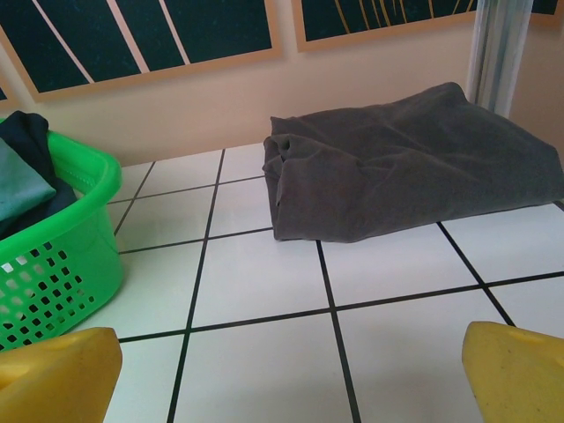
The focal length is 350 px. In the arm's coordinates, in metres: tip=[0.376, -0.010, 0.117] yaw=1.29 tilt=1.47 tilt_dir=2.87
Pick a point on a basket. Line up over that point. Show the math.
Basket: at (62, 272)
Going straight down, the gripper lands: below the picture
Error right in the picture ≈ -0.154 m
Error up in the picture ≈ 0.109 m
Picture right, in the arm's axes = (cos(yaw), sin(yaw)) = (cos(1.29), sin(1.29)) = (0.277, 0.961)
Picture up, in the arm's axes = (-sin(yaw), cos(yaw)) = (-0.961, 0.277)
Move = error right × picture right + error up × picture up = -0.154 × (0.277, 0.961) + 0.109 × (-0.961, 0.277) = (-0.147, -0.118) m
Target = tip + move = (0.376, -0.010) + (-0.147, -0.118) = (0.229, -0.128) m
Length of the move = √((-0.147)² + (-0.118)²) = 0.189 m
Lined up before the move (within 0.02 m)? 0.189 ≥ 0.02, so no
